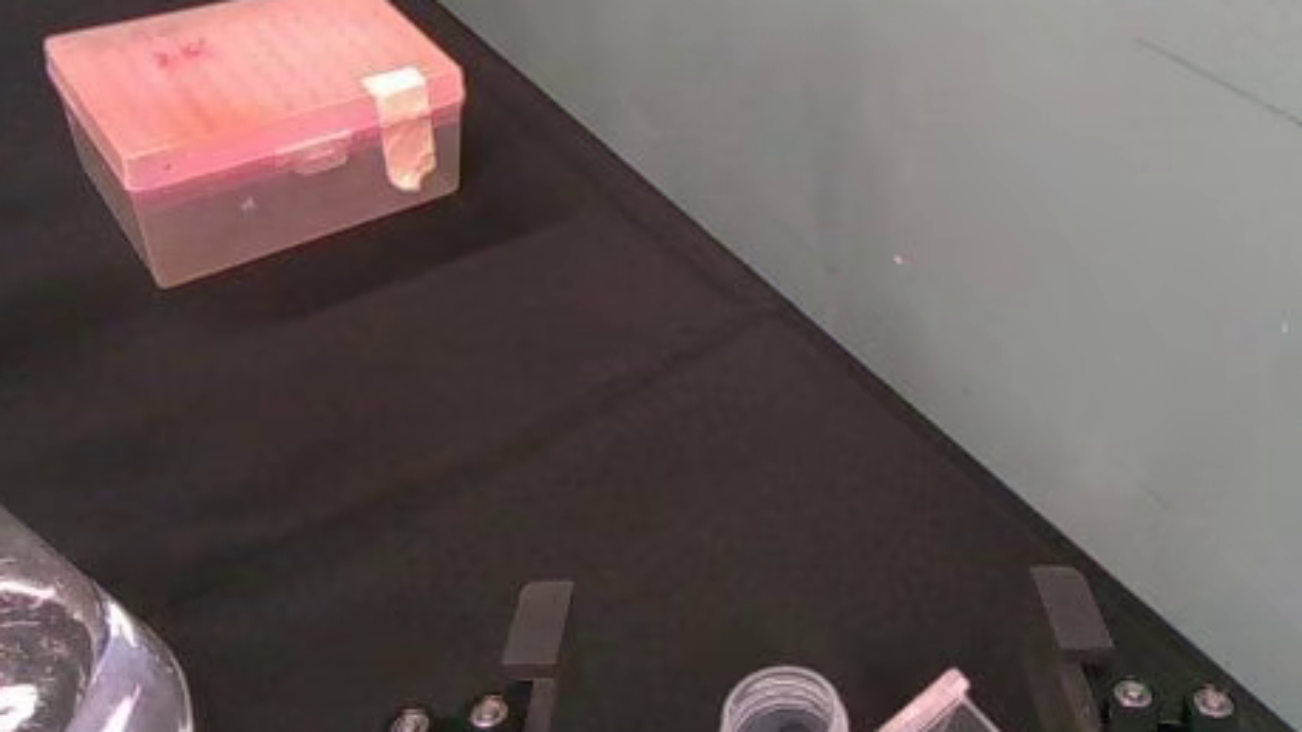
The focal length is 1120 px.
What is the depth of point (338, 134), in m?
0.375
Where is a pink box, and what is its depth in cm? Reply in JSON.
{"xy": [256, 126], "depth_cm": 35.7}
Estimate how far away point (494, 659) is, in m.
0.288
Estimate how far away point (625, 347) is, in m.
0.380
